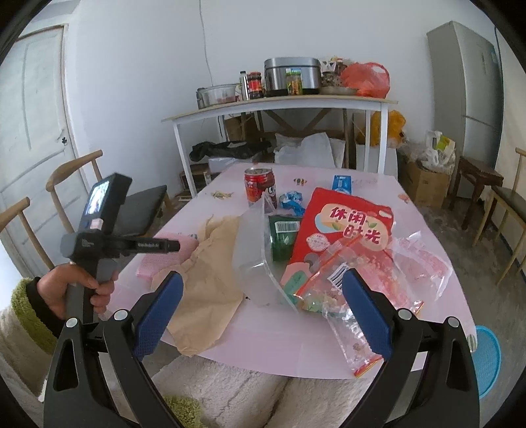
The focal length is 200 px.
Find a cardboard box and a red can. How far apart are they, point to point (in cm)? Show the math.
Cardboard box: at (426, 188), depth ~ 110.5 cm
Red can: at (260, 180), depth ~ 40.7 cm
Difference across the image ~ 122.7 cm
Depth difference = 110.5 - 40.7 = 69.8 cm
Straight-line distance = sqrt(difference across the image**2 + depth difference**2) = sqrt(122.7**2 + 69.8**2) = 141.2 cm
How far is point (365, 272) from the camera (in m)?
0.20
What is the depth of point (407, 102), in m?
1.41
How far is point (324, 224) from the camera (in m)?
0.27
